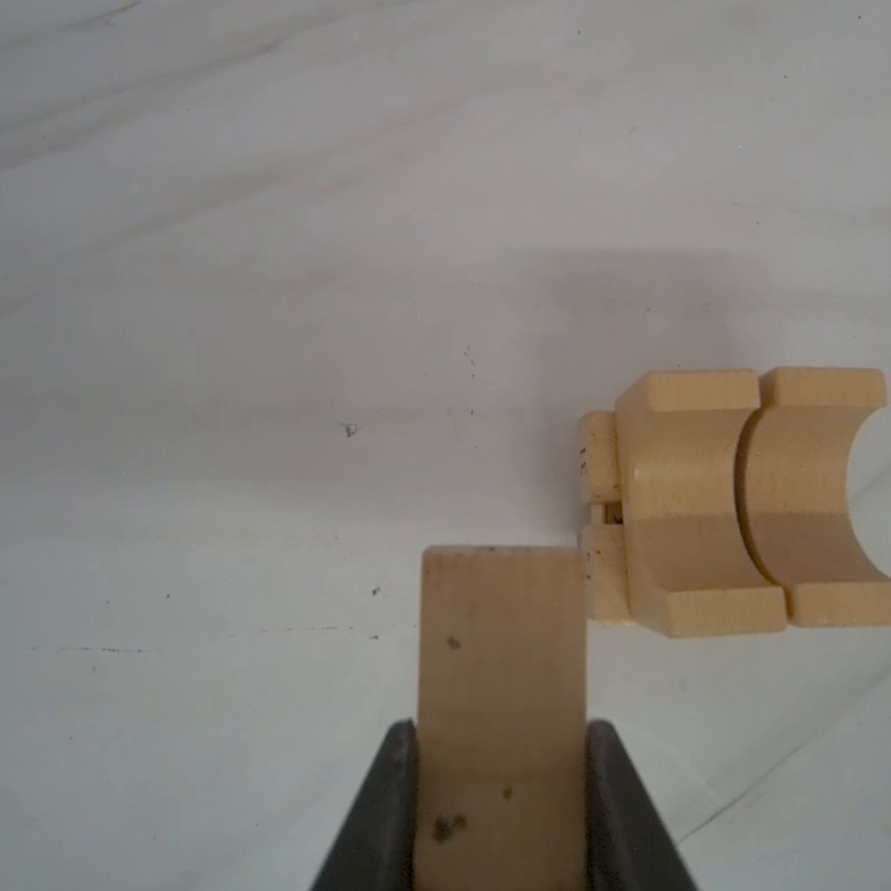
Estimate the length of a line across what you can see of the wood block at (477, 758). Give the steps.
True size ≈ 2.2 cm
Edges: (419, 758), (583, 758)
Size in pixels = 583 − 419 = 164 px
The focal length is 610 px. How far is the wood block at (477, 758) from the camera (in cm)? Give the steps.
Distance = focal length × true size ÷ size in pixels = 610 × 2.2 ÷ 164 = 8.2 cm
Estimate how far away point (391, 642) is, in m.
0.202
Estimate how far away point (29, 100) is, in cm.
22.6
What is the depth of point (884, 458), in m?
0.229
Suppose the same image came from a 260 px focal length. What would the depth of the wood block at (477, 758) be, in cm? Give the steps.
Distance = focal length × true size ÷ size in pixels = 260 × 2.2 ÷ 164 = 3.5 cm
